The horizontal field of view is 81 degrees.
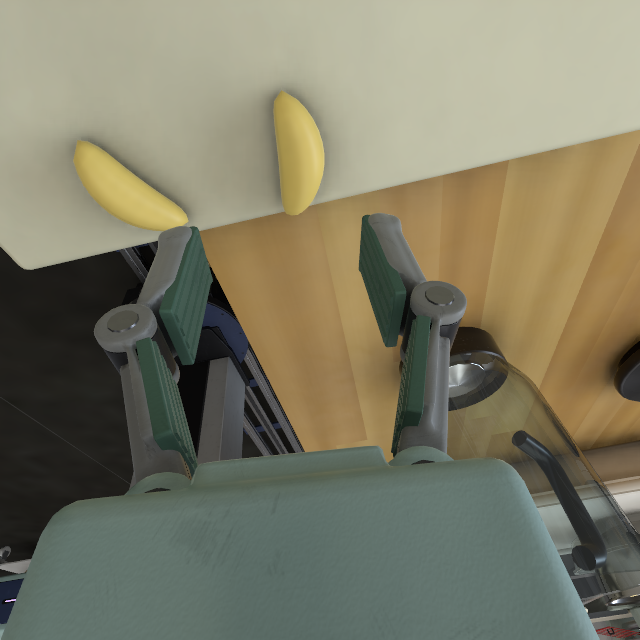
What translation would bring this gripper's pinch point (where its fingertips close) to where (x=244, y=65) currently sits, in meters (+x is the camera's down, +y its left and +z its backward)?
(-0.095, 0.021, -0.034)

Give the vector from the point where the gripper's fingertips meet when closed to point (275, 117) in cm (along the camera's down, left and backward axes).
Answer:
(-7.6, 0.8, -4.2)

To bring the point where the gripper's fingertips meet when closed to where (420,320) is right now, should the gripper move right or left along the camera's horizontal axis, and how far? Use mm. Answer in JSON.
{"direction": "right", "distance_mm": 39}

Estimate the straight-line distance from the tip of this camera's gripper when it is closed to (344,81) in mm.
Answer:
105

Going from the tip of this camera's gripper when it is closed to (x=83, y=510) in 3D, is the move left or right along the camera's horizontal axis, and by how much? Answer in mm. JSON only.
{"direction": "left", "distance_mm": 21}

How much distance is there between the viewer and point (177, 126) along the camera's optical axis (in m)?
0.18

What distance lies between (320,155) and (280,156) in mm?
20

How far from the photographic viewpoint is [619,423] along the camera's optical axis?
21.80 inches

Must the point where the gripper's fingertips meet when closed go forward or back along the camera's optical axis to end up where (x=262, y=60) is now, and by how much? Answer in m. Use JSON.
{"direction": "forward", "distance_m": 0.033}

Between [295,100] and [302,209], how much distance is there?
0.169 feet

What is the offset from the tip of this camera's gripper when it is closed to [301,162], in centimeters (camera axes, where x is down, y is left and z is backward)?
(-5.8, -0.4, -4.8)

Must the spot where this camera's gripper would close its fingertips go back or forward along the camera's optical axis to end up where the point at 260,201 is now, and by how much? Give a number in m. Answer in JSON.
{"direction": "forward", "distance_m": 0.080}

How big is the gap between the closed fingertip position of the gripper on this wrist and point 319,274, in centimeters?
16.7

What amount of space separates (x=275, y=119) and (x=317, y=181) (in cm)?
3.5

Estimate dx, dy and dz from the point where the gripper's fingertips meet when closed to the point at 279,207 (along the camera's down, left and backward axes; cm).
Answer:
(-4.7, 1.1, -8.4)

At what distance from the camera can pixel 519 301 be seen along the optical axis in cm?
34.6

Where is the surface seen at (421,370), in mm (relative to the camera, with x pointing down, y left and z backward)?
(12, -23, -86)

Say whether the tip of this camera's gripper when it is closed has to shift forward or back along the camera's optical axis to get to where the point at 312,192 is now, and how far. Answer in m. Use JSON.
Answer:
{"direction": "forward", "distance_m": 0.062}

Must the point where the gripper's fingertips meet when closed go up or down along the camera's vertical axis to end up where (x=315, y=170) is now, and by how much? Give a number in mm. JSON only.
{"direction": "up", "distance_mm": 56}

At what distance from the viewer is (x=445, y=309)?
0.10 m
